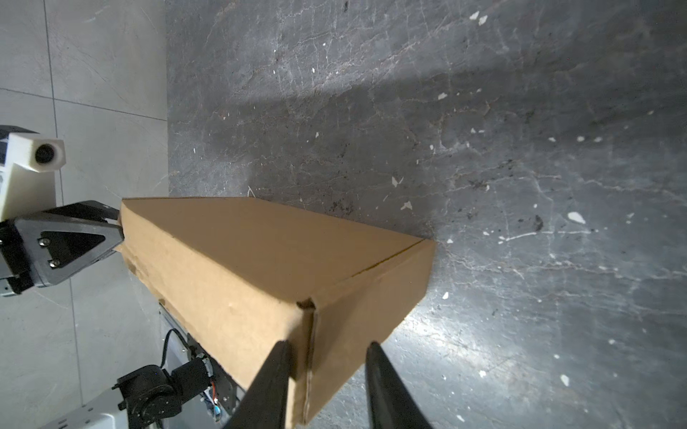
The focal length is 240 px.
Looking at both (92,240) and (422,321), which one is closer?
(422,321)

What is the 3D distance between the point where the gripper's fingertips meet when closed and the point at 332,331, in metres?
0.009

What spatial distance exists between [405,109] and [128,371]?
937mm

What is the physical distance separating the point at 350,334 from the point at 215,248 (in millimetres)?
91

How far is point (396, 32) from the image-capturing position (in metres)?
0.219

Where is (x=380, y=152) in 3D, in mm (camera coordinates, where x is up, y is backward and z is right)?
(58, -238, 51)

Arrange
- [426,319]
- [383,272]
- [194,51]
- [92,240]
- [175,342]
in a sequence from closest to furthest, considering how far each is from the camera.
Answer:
[383,272], [426,319], [92,240], [194,51], [175,342]

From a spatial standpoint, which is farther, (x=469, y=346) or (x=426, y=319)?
(x=426, y=319)

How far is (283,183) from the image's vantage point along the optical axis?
330 millimetres

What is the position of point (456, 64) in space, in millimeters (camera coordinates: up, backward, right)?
(112, -191, 102)

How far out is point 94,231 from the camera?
0.245 m

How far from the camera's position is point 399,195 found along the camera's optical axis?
9.01 inches

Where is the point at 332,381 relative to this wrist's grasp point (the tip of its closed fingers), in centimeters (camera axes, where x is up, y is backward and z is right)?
(-2.0, -1.5, 0.3)

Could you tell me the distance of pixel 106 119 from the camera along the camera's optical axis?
554mm

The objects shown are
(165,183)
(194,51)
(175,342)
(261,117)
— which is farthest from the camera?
(165,183)

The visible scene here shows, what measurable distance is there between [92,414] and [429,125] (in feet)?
1.947

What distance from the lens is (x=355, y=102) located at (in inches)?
9.87

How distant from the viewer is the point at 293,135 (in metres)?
0.311

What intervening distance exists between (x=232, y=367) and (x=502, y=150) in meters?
0.222

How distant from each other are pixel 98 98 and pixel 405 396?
768 millimetres

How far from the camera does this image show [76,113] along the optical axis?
20.36 inches

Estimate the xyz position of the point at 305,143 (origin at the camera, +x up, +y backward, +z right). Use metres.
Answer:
(0.084, -0.299, -0.028)

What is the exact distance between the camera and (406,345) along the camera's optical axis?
23.6 centimetres

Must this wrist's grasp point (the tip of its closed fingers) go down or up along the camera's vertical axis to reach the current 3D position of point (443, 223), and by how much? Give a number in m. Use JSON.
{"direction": "up", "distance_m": 0.044}

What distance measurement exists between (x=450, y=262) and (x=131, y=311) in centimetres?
81.6

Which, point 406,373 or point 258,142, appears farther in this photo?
point 258,142

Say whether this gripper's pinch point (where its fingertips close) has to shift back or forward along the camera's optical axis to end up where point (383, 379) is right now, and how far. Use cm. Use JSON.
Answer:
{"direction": "back", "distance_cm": 2.4}
